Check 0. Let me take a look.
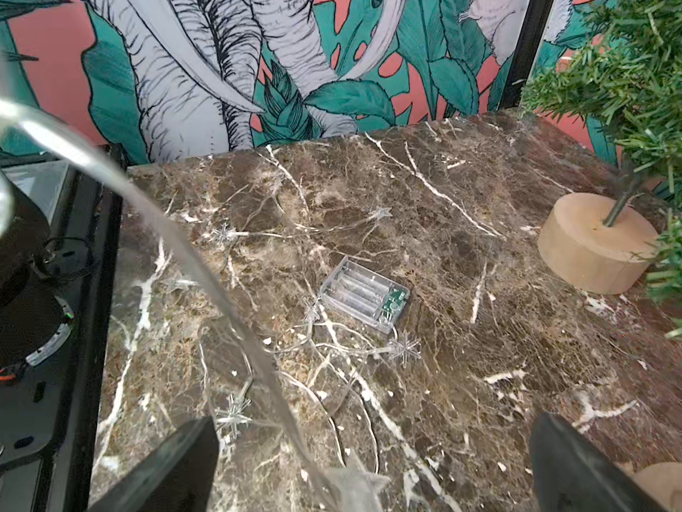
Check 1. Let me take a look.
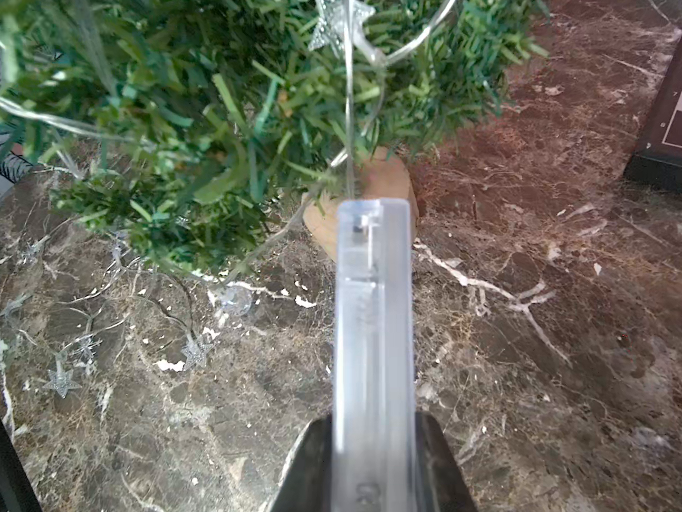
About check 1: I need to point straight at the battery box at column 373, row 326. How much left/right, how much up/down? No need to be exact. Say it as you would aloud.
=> Zero centimetres right / three centimetres up.
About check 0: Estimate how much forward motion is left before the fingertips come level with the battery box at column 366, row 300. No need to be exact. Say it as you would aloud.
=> Twenty-three centimetres.
